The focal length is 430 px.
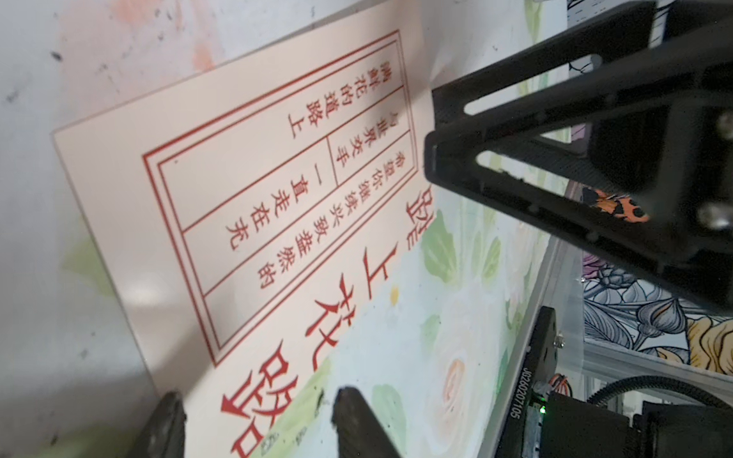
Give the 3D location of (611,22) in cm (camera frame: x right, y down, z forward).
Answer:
(8.4, -7.0, 17.1)

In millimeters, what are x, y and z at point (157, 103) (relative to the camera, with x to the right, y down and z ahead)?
(-43, -24, 79)

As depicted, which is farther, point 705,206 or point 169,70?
point 705,206

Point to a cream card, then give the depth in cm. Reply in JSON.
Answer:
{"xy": [261, 214], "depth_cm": 11.2}

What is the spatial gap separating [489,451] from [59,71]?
34.9cm

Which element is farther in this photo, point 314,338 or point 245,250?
point 314,338

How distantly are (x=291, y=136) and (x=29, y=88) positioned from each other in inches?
2.70

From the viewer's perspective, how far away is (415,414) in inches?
8.58

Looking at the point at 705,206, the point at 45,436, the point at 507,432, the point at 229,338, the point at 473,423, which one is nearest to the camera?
the point at 45,436

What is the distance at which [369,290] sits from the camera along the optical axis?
6.60 inches

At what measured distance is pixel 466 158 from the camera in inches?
5.85

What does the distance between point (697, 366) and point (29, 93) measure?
0.803 metres

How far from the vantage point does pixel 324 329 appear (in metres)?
0.144

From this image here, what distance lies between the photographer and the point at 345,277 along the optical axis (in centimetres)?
15.2

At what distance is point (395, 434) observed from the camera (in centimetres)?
20.3

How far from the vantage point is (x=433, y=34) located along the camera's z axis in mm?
190

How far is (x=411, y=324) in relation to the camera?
20.4 cm

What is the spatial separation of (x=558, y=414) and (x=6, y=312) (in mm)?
389
